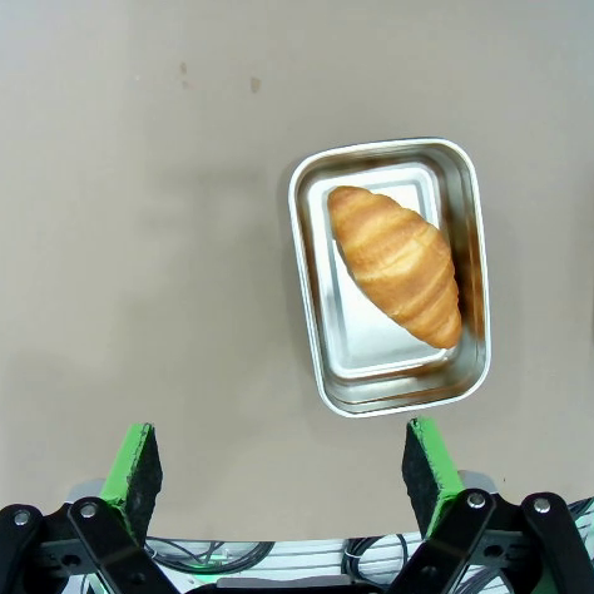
[request] Is the horizontal gap from the golden croissant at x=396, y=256 to the right edge bigger than half the image width?
[A] yes [B] no
[reply] B
[request] With x increasing rightward, is the step dx from the image centre to the golden croissant positive?
[A] yes [B] no
[reply] A
